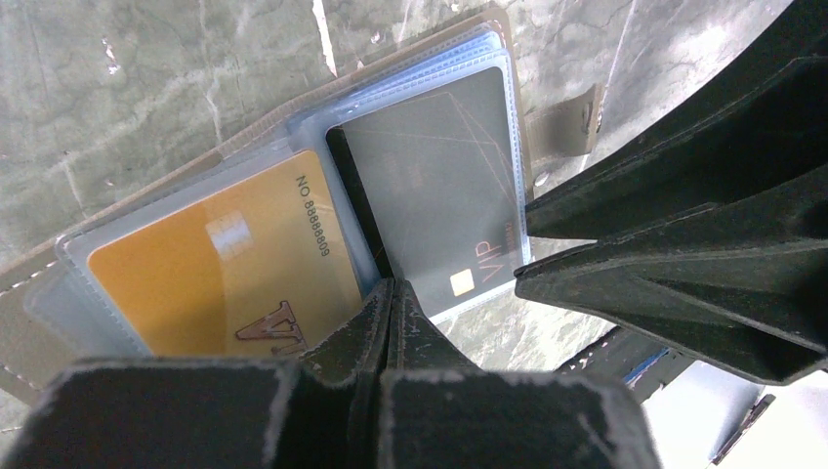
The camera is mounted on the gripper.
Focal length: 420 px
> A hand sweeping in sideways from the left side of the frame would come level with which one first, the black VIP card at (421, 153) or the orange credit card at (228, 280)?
the orange credit card
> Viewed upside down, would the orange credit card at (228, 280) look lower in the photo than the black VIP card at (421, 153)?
no
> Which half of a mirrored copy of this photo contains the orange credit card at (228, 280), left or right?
right
